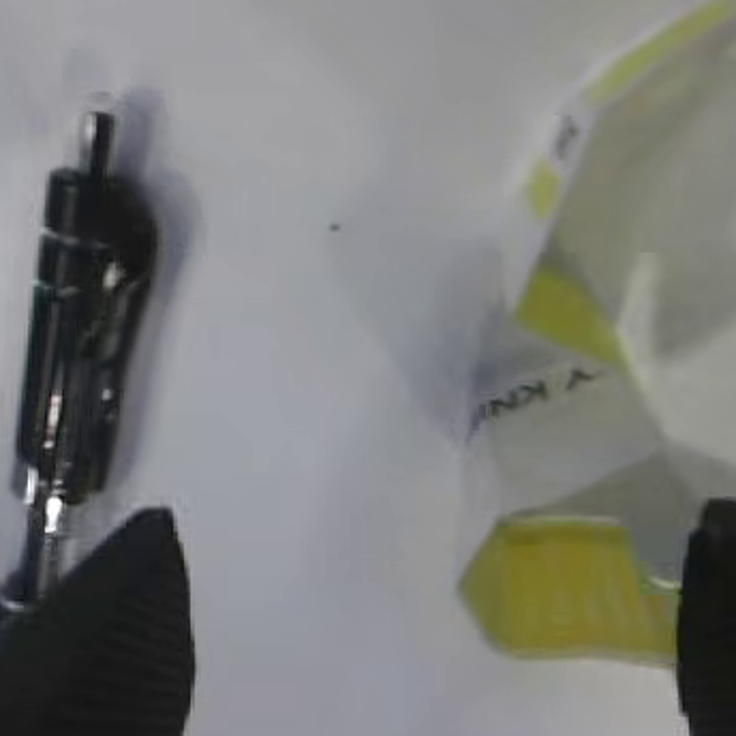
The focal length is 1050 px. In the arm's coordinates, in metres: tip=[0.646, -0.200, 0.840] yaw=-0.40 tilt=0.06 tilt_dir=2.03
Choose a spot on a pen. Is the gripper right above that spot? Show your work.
Pen: pixel (99, 238)
Where the gripper would land: (436, 373)
Error right in the picture ≈ -0.047 m
Error up in the picture ≈ 0.024 m
Picture right, in the arm's axes = (cos(yaw), sin(yaw)) = (cos(-0.40), sin(-0.40)) = (0.921, -0.389)
Picture up, in the arm's axes = (-sin(yaw), cos(yaw)) = (0.389, 0.921)
Move = error right * picture right + error up * picture up = -0.047 * (0.921, -0.389) + 0.024 * (0.389, 0.921) = (-0.034, 0.040) m
Goal = tip + move = (0.646, -0.200) + (-0.034, 0.040) = (0.612, -0.160) m
Length of the move = sqrt((-0.034)^2 + 0.040^2) = 0.052 m
Lined up (within 0.02 m)? 0.052 >= 0.02, so no
